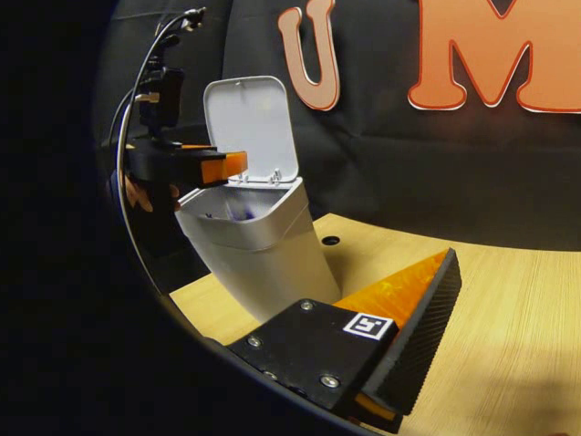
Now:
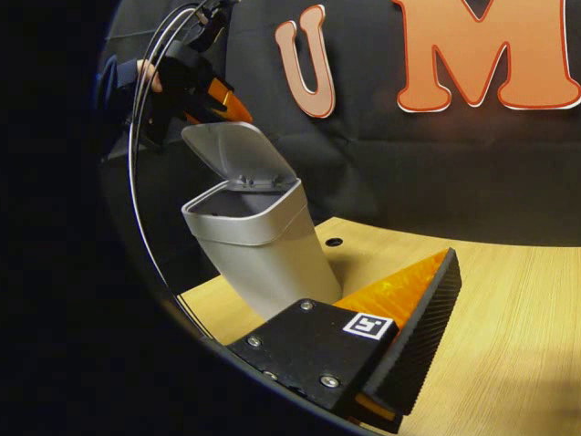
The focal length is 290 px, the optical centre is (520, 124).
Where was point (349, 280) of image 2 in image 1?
[348, 280]
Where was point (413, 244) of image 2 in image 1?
[414, 245]
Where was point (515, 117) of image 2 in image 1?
[532, 119]
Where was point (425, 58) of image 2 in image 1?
[441, 54]
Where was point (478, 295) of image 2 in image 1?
[486, 297]
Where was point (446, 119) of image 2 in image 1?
[459, 119]
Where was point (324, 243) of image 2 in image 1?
[320, 241]
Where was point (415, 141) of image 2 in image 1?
[424, 139]
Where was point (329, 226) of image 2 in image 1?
[325, 223]
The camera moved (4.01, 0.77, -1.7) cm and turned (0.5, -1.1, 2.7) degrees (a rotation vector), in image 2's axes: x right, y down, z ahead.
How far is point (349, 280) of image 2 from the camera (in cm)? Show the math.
Same point in image 1: (348, 280)
Lens distortion: too large to triangulate
Depth by eye: about 45.6 cm
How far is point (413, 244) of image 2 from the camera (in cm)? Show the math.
Same point in image 1: (414, 245)
Lens distortion: too large to triangulate
Depth by eye: about 63.5 cm
